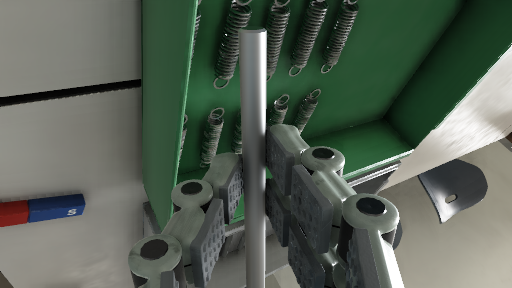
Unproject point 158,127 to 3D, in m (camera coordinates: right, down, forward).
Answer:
(-0.071, -0.012, 0.247)

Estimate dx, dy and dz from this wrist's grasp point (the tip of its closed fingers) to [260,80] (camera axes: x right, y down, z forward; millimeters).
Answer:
(2, -39, -20)

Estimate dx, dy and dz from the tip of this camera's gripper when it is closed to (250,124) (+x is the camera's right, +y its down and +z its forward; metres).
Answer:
(-0.002, -0.023, -0.013)

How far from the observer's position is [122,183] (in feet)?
1.14

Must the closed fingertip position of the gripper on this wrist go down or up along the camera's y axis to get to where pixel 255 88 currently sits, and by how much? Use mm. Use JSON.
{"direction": "up", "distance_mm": 36}

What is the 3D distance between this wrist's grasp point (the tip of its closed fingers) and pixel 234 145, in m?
0.22

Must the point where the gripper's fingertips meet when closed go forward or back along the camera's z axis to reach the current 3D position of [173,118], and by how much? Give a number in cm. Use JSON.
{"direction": "forward", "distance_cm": 6.4}

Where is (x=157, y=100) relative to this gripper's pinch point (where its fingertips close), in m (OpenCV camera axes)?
(-0.067, -0.045, 0.087)

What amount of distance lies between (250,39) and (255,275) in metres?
0.12

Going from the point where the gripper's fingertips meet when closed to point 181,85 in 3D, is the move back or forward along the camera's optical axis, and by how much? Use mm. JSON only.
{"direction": "forward", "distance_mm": 38}

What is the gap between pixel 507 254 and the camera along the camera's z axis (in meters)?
2.03

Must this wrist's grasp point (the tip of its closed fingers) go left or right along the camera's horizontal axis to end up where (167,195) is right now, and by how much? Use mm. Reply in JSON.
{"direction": "left", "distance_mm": 70}

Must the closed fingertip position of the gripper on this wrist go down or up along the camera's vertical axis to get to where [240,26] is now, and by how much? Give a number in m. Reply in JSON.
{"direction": "up", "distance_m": 0.099}

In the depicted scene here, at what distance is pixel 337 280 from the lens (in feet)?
0.34

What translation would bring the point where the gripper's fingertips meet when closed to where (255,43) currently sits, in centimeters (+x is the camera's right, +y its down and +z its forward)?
(0.0, -5.0, -2.8)

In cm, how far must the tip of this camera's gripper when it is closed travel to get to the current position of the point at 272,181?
0.9

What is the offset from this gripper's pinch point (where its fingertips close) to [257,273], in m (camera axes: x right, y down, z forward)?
(0.001, 0.050, 0.026)

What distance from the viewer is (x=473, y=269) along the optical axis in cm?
190.2
